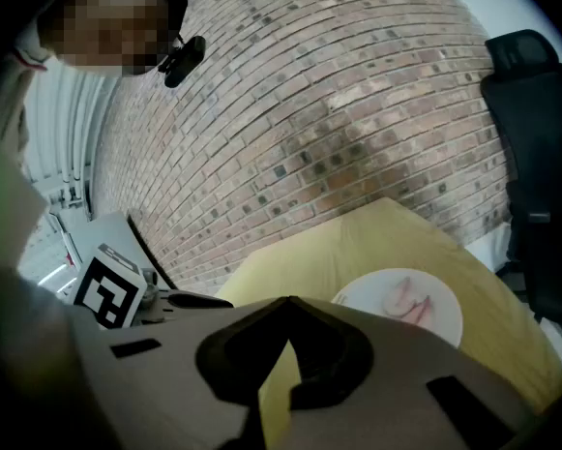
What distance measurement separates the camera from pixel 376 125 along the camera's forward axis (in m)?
0.36

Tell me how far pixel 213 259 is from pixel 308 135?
79.6 centimetres

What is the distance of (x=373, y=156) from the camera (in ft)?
1.31

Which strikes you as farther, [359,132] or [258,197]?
[258,197]

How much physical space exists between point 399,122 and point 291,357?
0.65 metres

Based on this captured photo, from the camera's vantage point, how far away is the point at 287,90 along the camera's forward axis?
38.7cm

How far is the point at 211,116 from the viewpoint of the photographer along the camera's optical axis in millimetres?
488

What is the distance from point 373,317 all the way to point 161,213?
1.13 m

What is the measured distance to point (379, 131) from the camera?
0.36 m

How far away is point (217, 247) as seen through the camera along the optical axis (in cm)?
75.5

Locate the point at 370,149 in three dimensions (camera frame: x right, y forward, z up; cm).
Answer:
(29.0, 39.3, 24.7)

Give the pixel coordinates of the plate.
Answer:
(442,315)

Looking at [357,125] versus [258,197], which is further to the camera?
[258,197]

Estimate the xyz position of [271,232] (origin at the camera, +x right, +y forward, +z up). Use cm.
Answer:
(-4.2, 62.1, -3.3)

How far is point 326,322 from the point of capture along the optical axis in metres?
0.06

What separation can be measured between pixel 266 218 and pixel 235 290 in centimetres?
30.8

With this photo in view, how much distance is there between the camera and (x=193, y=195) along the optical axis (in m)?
0.67

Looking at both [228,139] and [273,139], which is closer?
[273,139]
